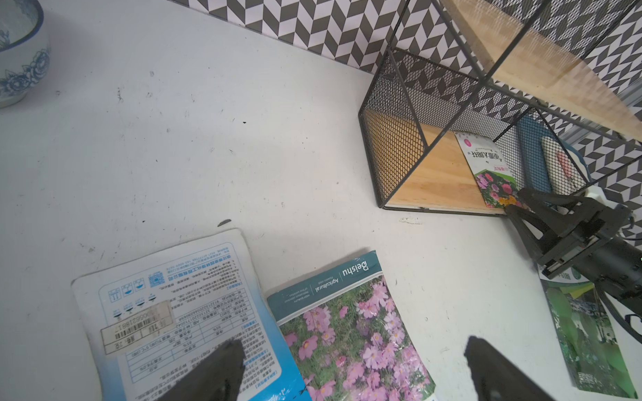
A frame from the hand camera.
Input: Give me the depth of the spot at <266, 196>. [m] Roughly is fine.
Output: 0.24 m
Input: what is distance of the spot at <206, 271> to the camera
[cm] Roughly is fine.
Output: 19 cm
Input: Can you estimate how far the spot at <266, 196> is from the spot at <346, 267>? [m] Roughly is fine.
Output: 0.10 m
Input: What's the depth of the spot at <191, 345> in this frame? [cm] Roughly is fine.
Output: 16 cm
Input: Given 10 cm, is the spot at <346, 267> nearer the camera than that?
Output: no
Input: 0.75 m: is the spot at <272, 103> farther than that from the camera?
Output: no
